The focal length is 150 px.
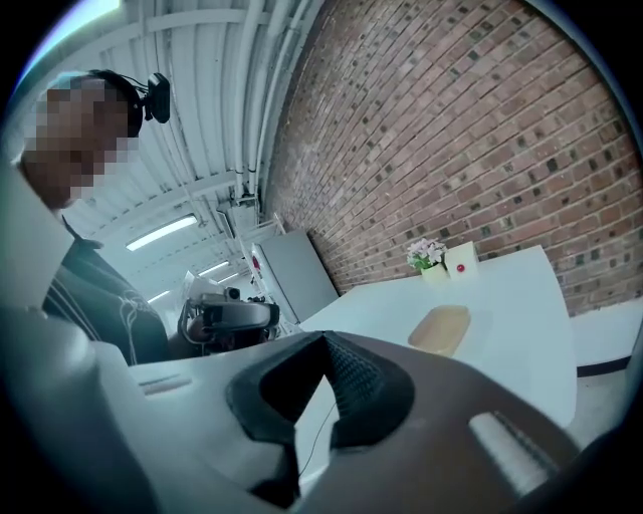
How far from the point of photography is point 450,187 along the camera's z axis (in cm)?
48.7

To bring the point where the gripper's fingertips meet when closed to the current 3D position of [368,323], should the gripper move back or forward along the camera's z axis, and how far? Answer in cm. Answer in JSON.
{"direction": "forward", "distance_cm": 48.8}

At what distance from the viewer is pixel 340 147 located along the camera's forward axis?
2.817ft

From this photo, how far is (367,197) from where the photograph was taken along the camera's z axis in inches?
34.46

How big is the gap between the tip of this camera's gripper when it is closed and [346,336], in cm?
2.6

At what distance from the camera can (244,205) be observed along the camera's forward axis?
8.086ft

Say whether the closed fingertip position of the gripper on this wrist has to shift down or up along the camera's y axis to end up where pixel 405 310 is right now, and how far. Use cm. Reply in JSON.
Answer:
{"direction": "down", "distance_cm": 16.2}

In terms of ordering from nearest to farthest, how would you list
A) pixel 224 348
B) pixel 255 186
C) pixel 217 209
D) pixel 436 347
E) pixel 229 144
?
pixel 224 348
pixel 436 347
pixel 229 144
pixel 255 186
pixel 217 209

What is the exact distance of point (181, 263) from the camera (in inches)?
129.96

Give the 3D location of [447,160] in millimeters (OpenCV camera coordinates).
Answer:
(512, -389, 448)

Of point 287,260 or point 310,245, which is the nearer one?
point 287,260

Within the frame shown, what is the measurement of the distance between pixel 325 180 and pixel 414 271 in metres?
0.909

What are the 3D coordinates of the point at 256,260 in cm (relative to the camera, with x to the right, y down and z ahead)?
(-66.4, 4.8, 149.4)

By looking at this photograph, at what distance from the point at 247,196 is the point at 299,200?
4.165 feet

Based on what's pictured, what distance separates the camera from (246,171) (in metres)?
1.794

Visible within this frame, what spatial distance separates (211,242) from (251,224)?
134.3cm

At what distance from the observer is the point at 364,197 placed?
2.929ft

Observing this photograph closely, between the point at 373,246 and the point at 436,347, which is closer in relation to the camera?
the point at 436,347

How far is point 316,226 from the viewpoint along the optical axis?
1.492 meters

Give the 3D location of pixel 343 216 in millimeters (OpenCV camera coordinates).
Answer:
(167, -302, 1127)

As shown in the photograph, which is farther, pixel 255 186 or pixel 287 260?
pixel 255 186

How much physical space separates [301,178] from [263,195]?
147.9 centimetres

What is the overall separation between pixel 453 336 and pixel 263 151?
2275 mm

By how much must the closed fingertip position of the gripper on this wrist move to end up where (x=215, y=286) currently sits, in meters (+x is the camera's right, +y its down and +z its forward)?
(-0.164, -0.003, 0.108)

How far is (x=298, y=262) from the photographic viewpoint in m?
1.488

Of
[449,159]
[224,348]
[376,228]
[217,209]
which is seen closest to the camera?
[224,348]

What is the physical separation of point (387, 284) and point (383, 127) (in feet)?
2.910
